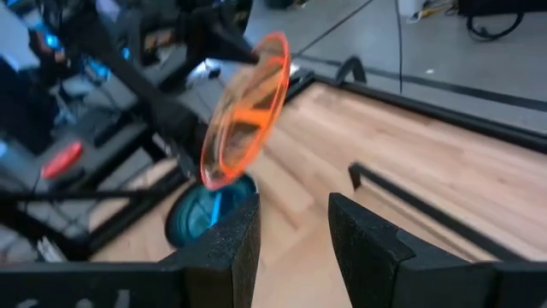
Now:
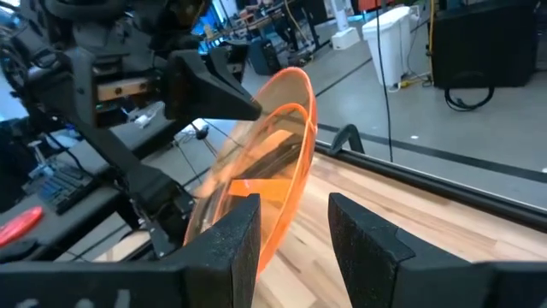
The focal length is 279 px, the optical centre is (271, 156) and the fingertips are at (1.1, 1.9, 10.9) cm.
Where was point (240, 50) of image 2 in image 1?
[245, 2]
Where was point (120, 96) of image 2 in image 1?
[157, 42]
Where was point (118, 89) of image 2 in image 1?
[155, 37]
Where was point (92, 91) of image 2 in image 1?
[140, 41]
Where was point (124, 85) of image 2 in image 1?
[159, 34]
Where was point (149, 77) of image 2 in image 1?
[176, 27]
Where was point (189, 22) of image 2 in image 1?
out of view
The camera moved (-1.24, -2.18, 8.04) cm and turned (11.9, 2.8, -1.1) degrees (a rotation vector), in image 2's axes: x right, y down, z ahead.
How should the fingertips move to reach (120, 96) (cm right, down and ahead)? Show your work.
In image 1: (157, 42)
Lens distortion: small
Without the rotation = (157, 42) rotated by (-11.9, -2.8, 1.1) degrees = (150, 101)
Shift in x = 150 - 120 = 30 px
Pixels from centre = 150 - 271 = -121 px
Depth = (focal length * move right - pixels from centre * move ahead) / shift = (279 * (-1.24) - (-121) * 8.04) / 30 = (-345.96 - (-972.84)) / 30 = 626.88 / 30 = 20.9 cm
Right of the camera = (x - centre x) * depth / focal length = (120 - 271) * 20.9 / 279 = -11.3 cm
Down from the camera = (y - centre y) * depth / focal length = (96 - 156) * 20.9 / 279 = -4.5 cm
From the fingertips = (right, down, depth) - fingertips = (-11.3, -4.5, 20.9) - (1.1, 1.9, 10.9) = (-12.4, -6.4, 10.0) cm
Between the fingers? no
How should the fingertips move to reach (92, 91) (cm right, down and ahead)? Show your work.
In image 1: (140, 41)
Lens distortion: small
Without the rotation = (140, 41) rotated by (-11.9, -2.8, 1.1) degrees = (133, 100)
Shift in x = 133 - 92 = 41 px
Pixels from centre = 133 - 271 = -138 px
Depth = (focal length * move right - pixels from centre * move ahead) / shift = (279 * (-1.24) - (-138) * 8.04) / 41 = (-345.96 - (-1109.52)) / 41 = 763.56 / 41 = 18.6 cm
Right of the camera: about -12.1 cm
Down from the camera: about -4.4 cm
From the fingertips = (right, down, depth) - fingertips = (-12.1, -4.4, 18.6) - (1.1, 1.9, 10.9) = (-13.2, -6.3, 7.7) cm
Between the fingers? no
